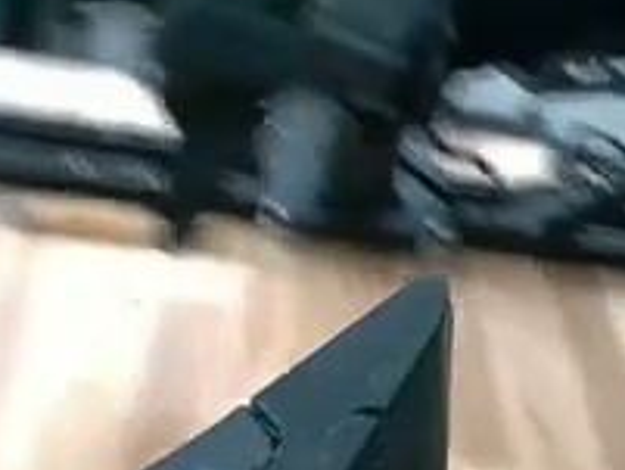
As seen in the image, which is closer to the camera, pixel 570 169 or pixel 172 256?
pixel 172 256

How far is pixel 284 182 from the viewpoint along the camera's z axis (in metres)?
0.696

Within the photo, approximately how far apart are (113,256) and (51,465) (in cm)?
17.1

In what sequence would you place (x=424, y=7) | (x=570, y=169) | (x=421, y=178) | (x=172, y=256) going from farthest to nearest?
(x=570, y=169), (x=421, y=178), (x=172, y=256), (x=424, y=7)

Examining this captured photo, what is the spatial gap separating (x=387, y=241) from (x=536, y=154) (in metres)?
0.217

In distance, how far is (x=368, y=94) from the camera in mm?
635

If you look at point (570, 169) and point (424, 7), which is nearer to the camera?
point (424, 7)

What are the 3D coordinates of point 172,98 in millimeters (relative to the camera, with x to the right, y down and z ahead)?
(-58, -59, 448)

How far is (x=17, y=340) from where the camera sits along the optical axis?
571 mm

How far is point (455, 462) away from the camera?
0.539m

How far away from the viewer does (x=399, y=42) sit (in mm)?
605

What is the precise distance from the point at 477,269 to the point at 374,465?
2.087 ft

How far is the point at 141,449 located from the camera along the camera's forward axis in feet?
1.701

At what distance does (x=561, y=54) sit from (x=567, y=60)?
0.019 meters

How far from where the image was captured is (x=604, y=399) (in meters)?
0.599

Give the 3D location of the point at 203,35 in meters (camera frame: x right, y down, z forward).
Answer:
(-0.041, -0.077, 0.401)

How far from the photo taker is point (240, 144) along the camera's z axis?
18.45 inches

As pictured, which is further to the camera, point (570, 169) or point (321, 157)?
point (570, 169)

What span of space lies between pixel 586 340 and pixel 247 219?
0.791ft

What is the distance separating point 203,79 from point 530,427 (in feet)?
0.913

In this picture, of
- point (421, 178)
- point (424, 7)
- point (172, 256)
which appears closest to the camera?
point (424, 7)

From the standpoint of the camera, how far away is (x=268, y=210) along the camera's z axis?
684 mm

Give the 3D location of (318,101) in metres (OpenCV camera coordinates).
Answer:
(0.006, -0.089, 0.680)
